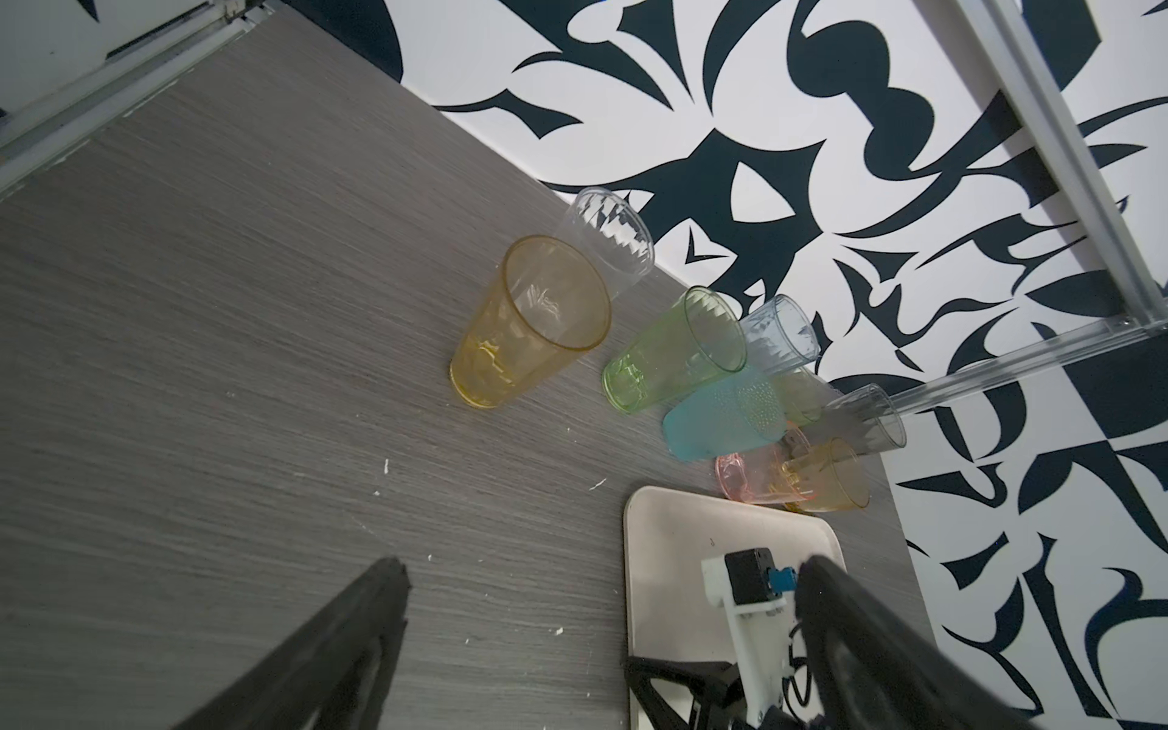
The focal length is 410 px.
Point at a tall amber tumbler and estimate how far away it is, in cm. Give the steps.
Location: (496, 361)
Endpoints: (481, 305), (580, 355)
Apparent span = √((580 - 481)² + (355 - 305)²) = 111 px
Real span ≈ 7.5 cm
Depth = focal length · real span / apparent span = 410 · 7.5 / 111 = 27.7 cm
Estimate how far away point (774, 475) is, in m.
0.467
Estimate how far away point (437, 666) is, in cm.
26.2
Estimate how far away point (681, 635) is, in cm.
37.4
